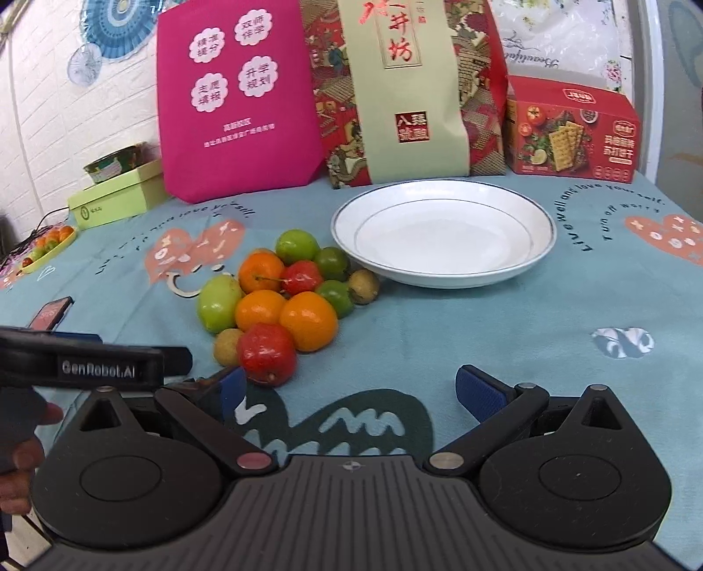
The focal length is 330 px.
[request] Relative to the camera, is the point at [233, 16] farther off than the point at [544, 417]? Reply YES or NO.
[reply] YES.
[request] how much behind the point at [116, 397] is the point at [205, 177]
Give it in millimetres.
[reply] 413 millimetres.
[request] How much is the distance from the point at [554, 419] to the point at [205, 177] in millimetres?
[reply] 551 millimetres.
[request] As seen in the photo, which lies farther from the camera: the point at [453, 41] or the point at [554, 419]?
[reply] The point at [453, 41].
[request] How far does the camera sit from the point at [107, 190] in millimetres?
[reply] 515 millimetres.
